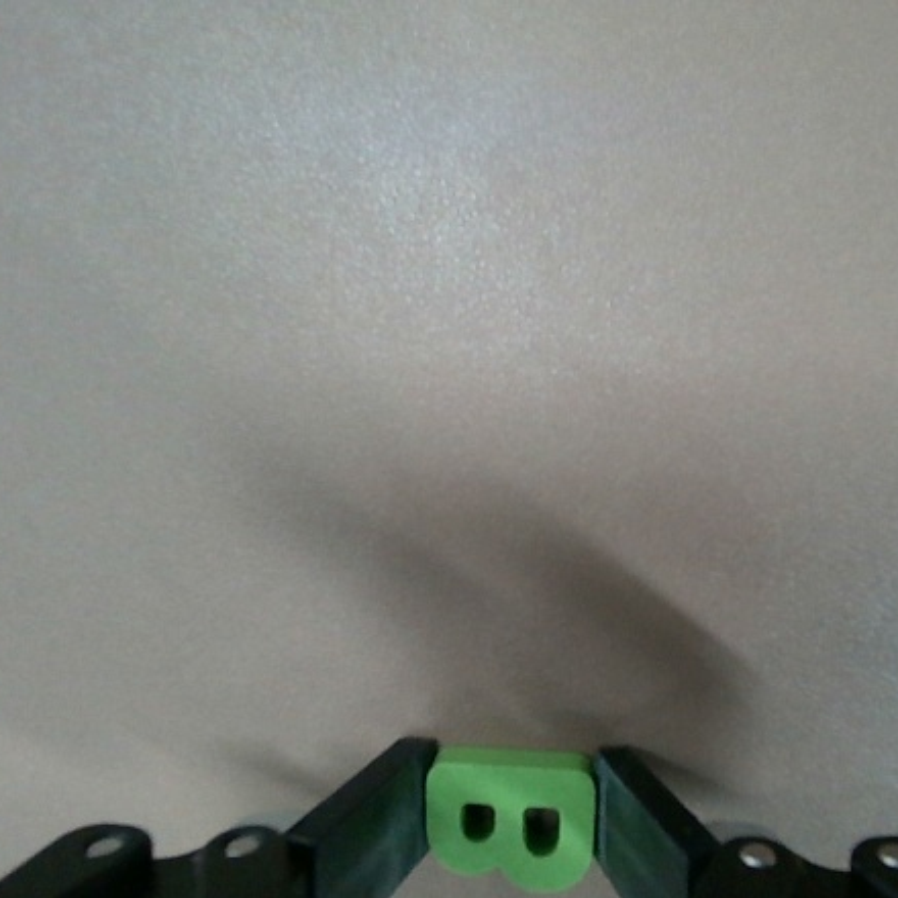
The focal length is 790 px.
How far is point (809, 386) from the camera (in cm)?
13.8
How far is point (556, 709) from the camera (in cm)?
14.8
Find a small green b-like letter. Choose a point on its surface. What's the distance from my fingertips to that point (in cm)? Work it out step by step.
Where the fingertips would meet: at (514, 797), depth ≈ 16.4 cm
Small green b-like letter: at (509, 811), depth ≈ 13.9 cm
Forward = object depth − fingertip depth = 13.9 − 16.4 = -2.5 cm
Right of the fingertips ≈ 0.1 cm
Down from the fingertips ≈ -0.7 cm
Straight-line distance = √(forward² + right² + down²) = √((-2.5)² + 0.1² + (-0.7)²) = 2.6 cm
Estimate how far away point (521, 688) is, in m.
0.147
